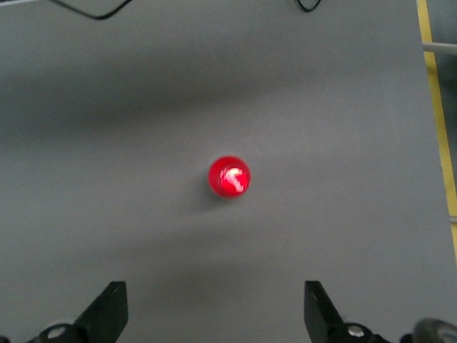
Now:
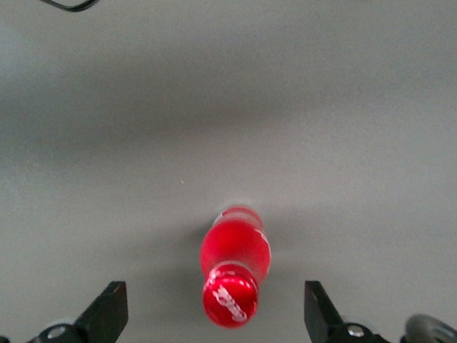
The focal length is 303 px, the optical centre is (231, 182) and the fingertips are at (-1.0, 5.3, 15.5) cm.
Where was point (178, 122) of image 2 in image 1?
[179, 100]
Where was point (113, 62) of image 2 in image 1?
[131, 57]
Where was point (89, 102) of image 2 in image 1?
[111, 85]
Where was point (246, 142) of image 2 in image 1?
[227, 113]
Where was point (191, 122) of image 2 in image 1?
[188, 100]
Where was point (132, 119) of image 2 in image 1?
[144, 98]
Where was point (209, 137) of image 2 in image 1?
[201, 110]
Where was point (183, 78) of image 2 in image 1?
[181, 69]
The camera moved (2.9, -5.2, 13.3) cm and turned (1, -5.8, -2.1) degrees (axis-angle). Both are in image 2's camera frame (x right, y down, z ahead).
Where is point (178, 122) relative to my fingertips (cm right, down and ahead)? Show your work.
Match in image 1: (179, 100)
Lens distortion: small
Without the rotation = (179, 100) rotated by (-1, 5.8, 2.1) degrees = (213, 105)
Parallax in x = 213 - 178 = 35 px
Pixels from centre = 213 - 231 = -18 px
Depth = (focal length × move right - pixels from centre × move ahead) / parallax = (303 × 2.9 - (-18) × 13.3) / 35 = (878.7 - (-239.4)) / 35 = 1118.1 / 35 = 31.9 cm
Right of the camera = (x - centre x) × depth / focal length = (178 - 231) × 31.9 / 303 = -5.6 cm
Down from the camera = (y - centre y) × depth / focal length = (122 - 182) × 31.9 / 303 = -6.3 cm
From the fingertips = (right, down, depth) - fingertips = (-5.6, -6.3, 31.9) - (-1.0, 5.3, 15.5) = (-4.6, -11.6, 16.4) cm
Between the fingers? no
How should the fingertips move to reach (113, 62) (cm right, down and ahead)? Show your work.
Match in image 1: (131, 57)
Lens distortion: small
Without the rotation = (131, 57) rotated by (-1, 5.8, 2.1) degrees = (169, 63)
Parallax in x = 169 - 113 = 56 px
Pixels from centre = 169 - 231 = -62 px
Depth = (focal length × move right - pixels from centre × move ahead) / parallax = (303 × 2.9 - (-62) × 13.3) / 56 = (878.7 - (-824.6)) / 56 = 1703.3 / 56 = 30.4 cm
Right of the camera ≈ -11.9 cm
Down from the camera ≈ -12.2 cm
From the fingertips = (right, down, depth) - fingertips = (-11.9, -12.2, 30.4) - (-1.0, 5.3, 15.5) = (-10.9, -17.5, 14.9) cm
Between the fingers? no
